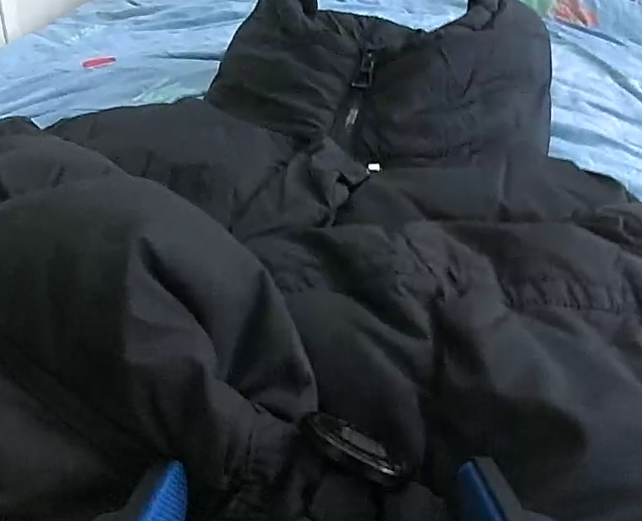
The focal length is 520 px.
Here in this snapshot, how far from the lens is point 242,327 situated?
0.424 ft

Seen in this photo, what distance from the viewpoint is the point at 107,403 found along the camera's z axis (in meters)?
0.116

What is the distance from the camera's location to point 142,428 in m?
0.113

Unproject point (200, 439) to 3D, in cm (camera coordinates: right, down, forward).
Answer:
(-2.7, 4.0, 11.1)

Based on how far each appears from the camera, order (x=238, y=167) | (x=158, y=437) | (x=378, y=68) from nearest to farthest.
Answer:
(x=158, y=437) < (x=238, y=167) < (x=378, y=68)

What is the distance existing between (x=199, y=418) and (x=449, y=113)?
0.253 meters

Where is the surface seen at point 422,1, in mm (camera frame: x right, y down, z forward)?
(190, -501, 901)

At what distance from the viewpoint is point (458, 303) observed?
0.145 meters

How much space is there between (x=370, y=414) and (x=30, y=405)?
9.1 cm

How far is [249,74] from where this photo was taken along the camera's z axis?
1.155ft

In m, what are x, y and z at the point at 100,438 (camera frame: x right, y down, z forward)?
(-0.056, 0.043, 0.117)

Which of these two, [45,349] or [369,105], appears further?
[369,105]

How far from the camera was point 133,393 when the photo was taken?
112 millimetres

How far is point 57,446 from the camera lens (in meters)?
0.115

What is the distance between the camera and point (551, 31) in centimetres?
80.7

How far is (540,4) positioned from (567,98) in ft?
1.763

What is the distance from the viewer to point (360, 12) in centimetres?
78.6

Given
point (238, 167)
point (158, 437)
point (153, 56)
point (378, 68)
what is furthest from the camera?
point (153, 56)

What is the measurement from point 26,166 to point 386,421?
6.17 inches

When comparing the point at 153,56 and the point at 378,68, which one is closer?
the point at 378,68

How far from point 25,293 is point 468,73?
0.283 m

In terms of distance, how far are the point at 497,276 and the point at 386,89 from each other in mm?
198

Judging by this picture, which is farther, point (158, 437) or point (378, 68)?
point (378, 68)
